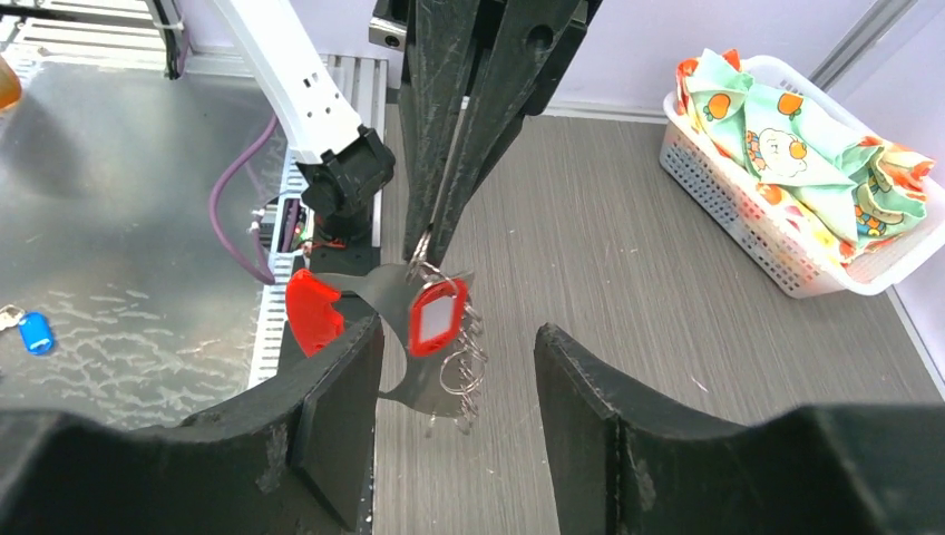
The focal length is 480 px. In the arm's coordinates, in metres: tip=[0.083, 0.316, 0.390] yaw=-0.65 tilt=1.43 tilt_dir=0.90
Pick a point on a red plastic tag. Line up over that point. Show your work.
Red plastic tag: pixel (435, 328)
Where the gripper would land: (400, 494)
Gap right in the image ≈ -0.004 m
Gap up in the image ≈ 0.013 m
Image right, in the arm's axes = (cos(yaw), sin(yaw)) = (cos(-0.65), sin(-0.65)) = (0.796, -0.605)
Image up, in the arm's axes = (-sin(yaw), cos(yaw)) = (0.605, 0.796)
Move = gap right · image right + gap up · image up = -0.004 · (0.796, -0.605) + 0.013 · (0.605, 0.796) = (0.005, 0.013) m
New position = tip + move = (0.083, 0.316) + (0.005, 0.013) = (0.088, 0.329) m
Distance to move = √(0.005² + 0.013²) = 0.014 m
Lined up before the move (within 0.02 m)? 0.014 < 0.02, so yes
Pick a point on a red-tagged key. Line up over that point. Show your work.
Red-tagged key: pixel (303, 292)
Where the gripper would land: (400, 494)
Gap right in the image ≈ -0.059 m
Gap up in the image ≈ 0.040 m
Image right, in the arm's axes = (cos(yaw), sin(yaw)) = (cos(-0.65), sin(-0.65)) = (0.796, -0.605)
Image up, in the arm's axes = (-sin(yaw), cos(yaw)) = (0.605, 0.796)
Move = gap right · image right + gap up · image up = -0.059 · (0.796, -0.605) + 0.040 · (0.605, 0.796) = (-0.023, 0.068) m
New position = tip + move = (0.083, 0.316) + (-0.023, 0.068) = (0.060, 0.384) m
Distance to move = √((-0.023)² + 0.068²) = 0.072 m
Lined up before the move (within 0.02 m)? 0.072 ≥ 0.02, so no
